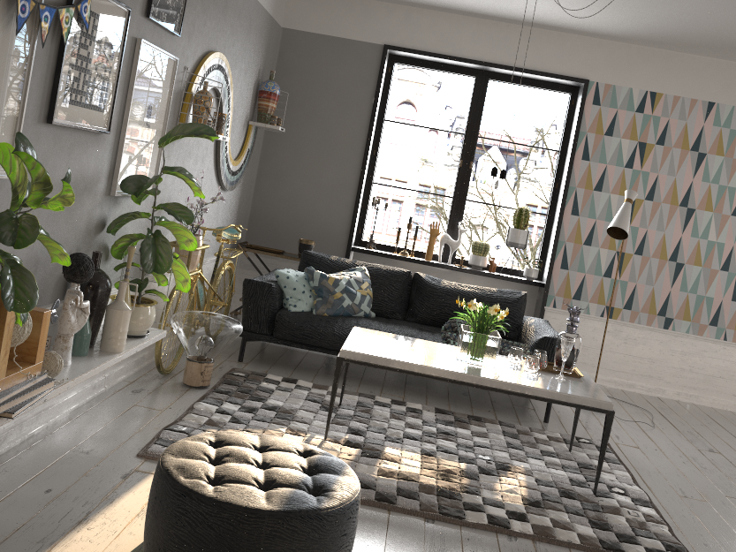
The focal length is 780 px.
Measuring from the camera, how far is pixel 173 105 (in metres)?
4.57

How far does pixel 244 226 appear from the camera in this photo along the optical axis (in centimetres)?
704

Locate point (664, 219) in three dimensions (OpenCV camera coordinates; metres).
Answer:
(2.60, -0.50, 6.80)

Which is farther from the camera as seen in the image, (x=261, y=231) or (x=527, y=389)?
(x=261, y=231)

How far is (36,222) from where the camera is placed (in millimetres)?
2310

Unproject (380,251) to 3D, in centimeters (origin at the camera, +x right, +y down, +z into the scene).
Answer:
(11, -23, 712)

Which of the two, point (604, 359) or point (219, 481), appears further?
point (604, 359)

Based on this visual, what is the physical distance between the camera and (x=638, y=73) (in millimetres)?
6686

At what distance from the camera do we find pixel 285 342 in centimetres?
544

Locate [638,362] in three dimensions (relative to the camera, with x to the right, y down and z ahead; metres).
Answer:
(2.39, 0.76, 6.95)

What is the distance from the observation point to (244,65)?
5.92m

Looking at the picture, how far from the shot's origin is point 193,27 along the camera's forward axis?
463cm

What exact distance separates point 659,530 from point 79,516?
258cm

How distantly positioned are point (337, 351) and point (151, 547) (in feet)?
9.41

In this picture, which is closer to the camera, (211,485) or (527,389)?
(211,485)

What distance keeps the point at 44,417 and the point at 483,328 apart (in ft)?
7.51

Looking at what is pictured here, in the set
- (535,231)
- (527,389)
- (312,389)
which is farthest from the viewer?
(535,231)

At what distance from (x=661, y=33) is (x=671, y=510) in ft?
12.5

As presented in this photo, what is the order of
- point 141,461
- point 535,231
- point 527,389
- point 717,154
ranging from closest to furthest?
1. point 141,461
2. point 527,389
3. point 717,154
4. point 535,231

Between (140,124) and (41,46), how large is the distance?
109cm

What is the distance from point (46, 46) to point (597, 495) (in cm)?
336

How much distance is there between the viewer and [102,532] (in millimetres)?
2876

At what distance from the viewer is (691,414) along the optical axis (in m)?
6.48
